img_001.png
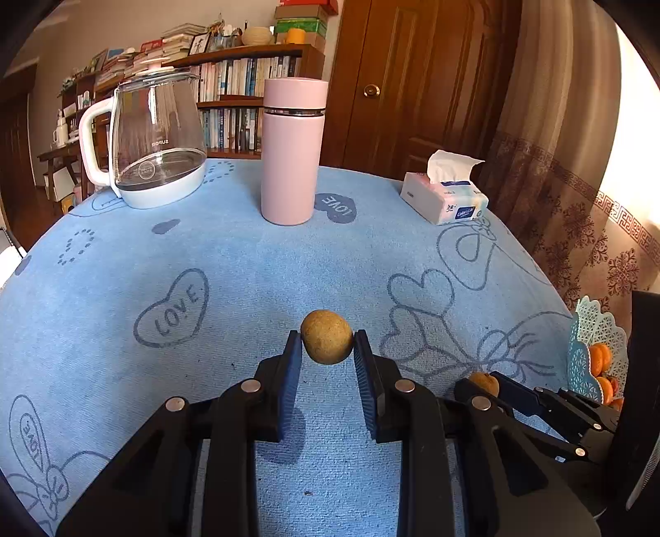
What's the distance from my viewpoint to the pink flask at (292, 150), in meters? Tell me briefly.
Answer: Around 0.228 metres.
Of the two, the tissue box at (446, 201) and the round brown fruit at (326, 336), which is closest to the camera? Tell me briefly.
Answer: The round brown fruit, I think.
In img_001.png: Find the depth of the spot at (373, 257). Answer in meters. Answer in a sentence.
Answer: The camera is 0.256 metres from the spot at (373, 257).
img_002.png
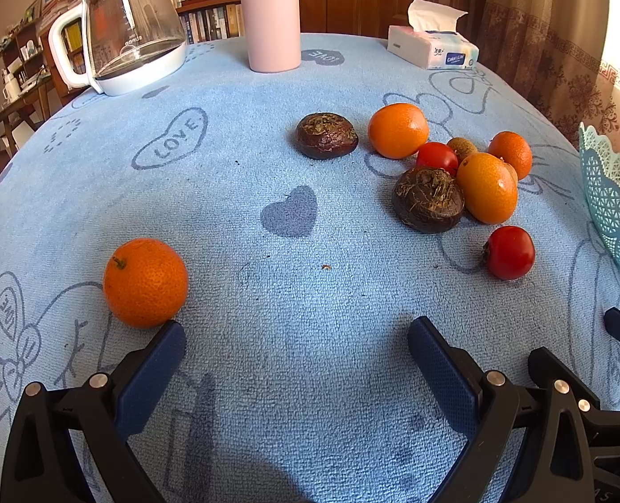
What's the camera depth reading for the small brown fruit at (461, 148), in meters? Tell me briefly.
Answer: 0.154 metres or so.
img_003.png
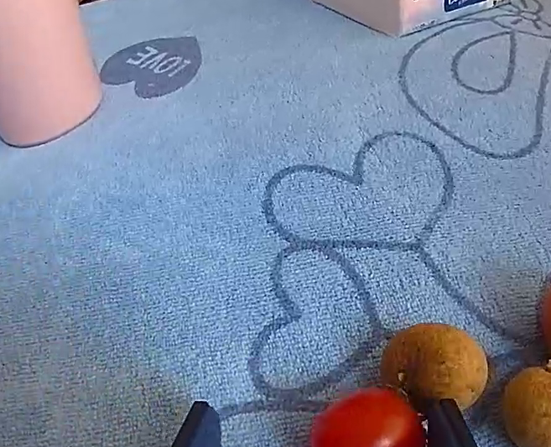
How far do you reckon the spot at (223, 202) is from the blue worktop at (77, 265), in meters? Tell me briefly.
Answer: roughly 0.059 metres
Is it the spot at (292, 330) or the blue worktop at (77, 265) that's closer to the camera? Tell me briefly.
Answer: Closer: the spot at (292, 330)
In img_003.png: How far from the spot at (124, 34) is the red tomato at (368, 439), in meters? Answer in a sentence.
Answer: They're about 0.313 metres apart.
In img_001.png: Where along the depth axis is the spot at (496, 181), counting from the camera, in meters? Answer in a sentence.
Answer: It's roughly 0.778 metres from the lens.
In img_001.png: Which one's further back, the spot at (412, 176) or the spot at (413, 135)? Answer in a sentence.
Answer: I think the spot at (413, 135).
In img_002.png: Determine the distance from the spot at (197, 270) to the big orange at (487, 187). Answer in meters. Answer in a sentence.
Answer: It's about 0.159 metres.
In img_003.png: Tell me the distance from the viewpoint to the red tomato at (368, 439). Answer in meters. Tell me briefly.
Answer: Somewhere near 0.105 metres.
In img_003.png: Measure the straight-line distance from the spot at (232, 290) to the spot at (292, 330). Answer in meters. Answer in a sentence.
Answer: I'd say 0.025 metres.
